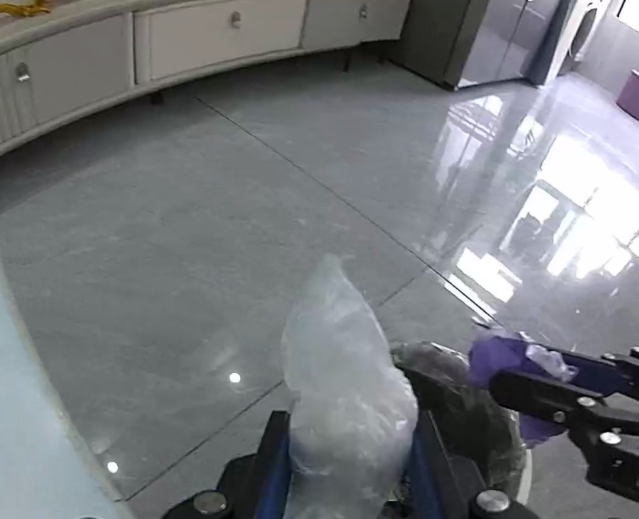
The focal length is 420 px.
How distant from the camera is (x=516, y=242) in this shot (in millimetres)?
1041

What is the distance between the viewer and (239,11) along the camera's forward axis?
3.612 feet

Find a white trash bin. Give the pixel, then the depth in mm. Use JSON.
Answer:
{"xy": [517, 482], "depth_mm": 332}

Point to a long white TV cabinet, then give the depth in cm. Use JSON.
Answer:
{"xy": [164, 42], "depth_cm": 100.9}

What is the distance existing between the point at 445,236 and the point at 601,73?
3320 millimetres

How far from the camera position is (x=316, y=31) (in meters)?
1.359

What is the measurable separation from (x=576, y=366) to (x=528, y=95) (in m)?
2.322

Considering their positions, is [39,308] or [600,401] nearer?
[600,401]

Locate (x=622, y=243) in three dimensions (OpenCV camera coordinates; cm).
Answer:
(103.5, -8.9, 118.5)

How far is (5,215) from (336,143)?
926 millimetres

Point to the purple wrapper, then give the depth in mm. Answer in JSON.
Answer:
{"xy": [500, 362], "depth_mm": 175}

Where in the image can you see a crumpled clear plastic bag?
(346, 393)

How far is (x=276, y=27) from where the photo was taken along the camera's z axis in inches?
48.54

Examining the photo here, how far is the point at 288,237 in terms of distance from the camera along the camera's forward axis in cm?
90.3

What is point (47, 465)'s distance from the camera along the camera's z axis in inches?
5.26

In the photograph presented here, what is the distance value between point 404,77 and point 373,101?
0.377 meters

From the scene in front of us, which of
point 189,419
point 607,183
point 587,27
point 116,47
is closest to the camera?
point 189,419

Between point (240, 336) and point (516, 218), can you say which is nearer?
point (240, 336)

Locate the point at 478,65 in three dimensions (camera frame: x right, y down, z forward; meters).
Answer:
(0.679, -0.881, 1.637)

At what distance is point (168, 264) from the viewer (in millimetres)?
801

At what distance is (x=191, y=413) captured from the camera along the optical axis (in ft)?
1.981
